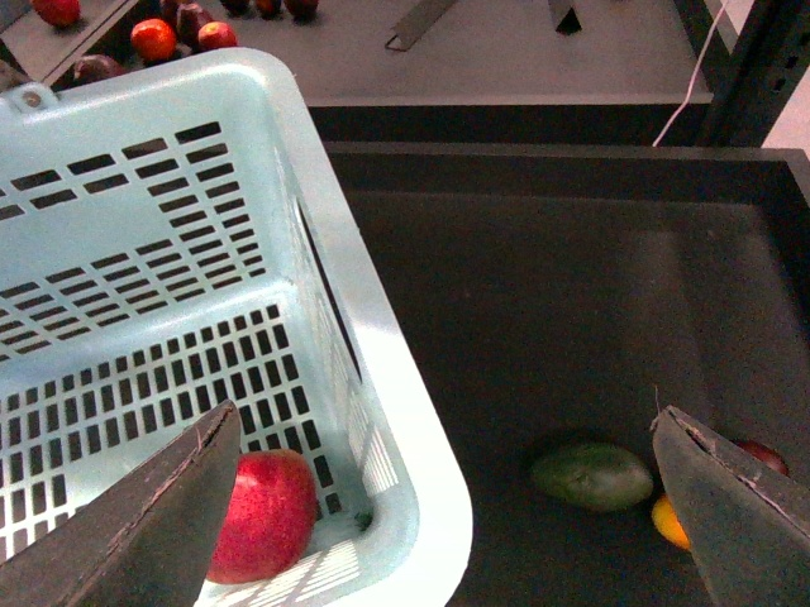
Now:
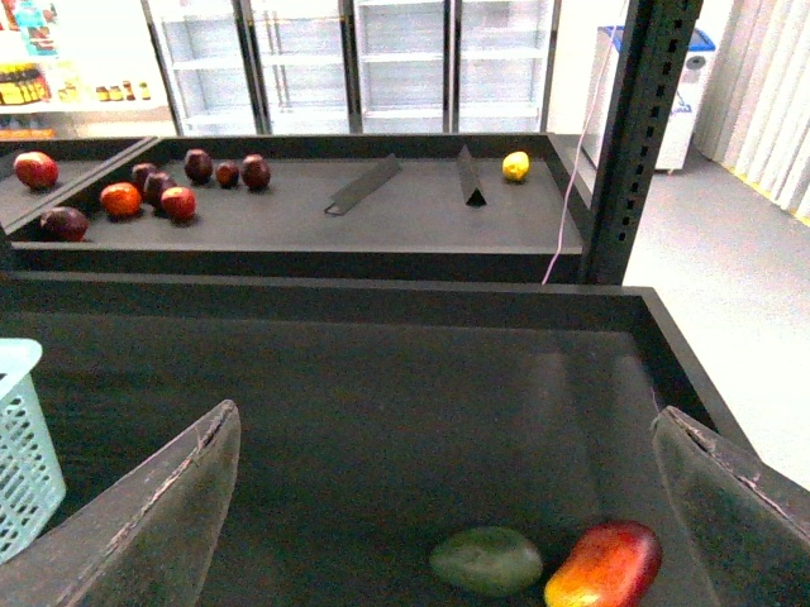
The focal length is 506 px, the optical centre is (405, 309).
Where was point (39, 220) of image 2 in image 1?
[72, 72]
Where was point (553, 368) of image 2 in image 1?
[664, 251]
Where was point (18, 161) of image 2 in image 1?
out of view
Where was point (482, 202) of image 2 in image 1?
[577, 28]
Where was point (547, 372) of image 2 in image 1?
[656, 255]
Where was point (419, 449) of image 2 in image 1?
[513, 347]
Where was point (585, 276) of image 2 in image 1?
[712, 131]
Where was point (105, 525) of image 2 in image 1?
on the gripper
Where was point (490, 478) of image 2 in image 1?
[592, 382]
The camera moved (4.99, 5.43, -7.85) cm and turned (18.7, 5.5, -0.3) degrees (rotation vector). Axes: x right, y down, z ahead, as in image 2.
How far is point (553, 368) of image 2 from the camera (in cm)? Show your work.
Same point in image 1: (664, 251)
Lens distortion: small
Corrected for the turn = (664, 251) rotated by (-18.7, -5.5, 0.3) degrees = (609, 418)
Shift in x = 609 - 553 = 56 px
Pixels from centre = 609 - 405 = 204 px
Depth = (focal length × move right - pixels from centre × move ahead) / shift = (506 × 4.99 - 204 × (-7.85)) / 56 = (2524.94 - (-1601.4)) / 56 = 4126.34 / 56 = 73.7 cm
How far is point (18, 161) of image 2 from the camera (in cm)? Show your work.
Same point in image 1: out of view, so can't triangulate
Depth by eye ≈ 141.3 cm
